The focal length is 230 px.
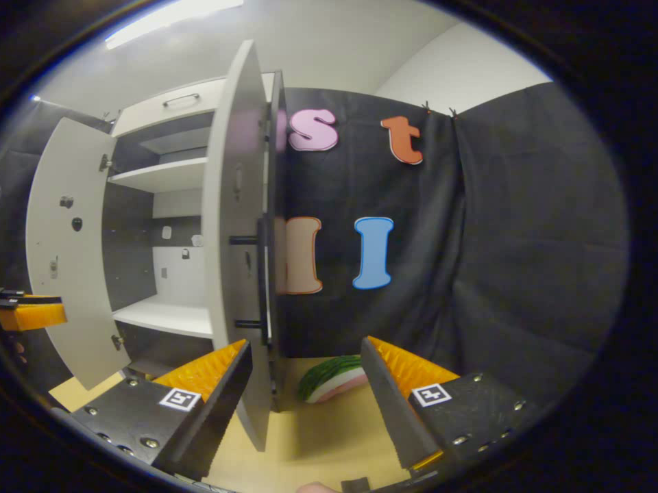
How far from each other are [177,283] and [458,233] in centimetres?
120.1

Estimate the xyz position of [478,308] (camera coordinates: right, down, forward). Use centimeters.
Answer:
(65.2, 29.1, 75.7)

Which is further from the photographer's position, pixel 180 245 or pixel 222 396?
pixel 180 245

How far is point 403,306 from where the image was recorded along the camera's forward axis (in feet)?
2.927

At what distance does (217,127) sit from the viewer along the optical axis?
0.161 metres

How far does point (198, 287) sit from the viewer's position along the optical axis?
2.296 feet

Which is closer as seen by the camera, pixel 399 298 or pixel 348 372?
pixel 348 372

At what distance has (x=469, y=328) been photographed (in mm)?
771

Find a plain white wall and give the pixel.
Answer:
(460, 68)

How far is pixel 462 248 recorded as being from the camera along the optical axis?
87.4 centimetres

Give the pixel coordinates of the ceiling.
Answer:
(309, 34)

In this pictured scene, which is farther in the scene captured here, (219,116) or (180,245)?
(180,245)

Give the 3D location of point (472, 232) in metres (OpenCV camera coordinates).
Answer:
(0.637, -0.073, 0.822)

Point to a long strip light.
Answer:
[173,16]

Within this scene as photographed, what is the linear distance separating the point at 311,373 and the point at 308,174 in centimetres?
83.9

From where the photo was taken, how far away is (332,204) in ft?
2.616

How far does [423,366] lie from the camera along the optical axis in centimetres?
9.9

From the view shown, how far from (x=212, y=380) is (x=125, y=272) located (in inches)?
27.92

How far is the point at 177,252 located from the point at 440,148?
122.4 cm

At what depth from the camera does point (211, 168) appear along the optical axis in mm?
162
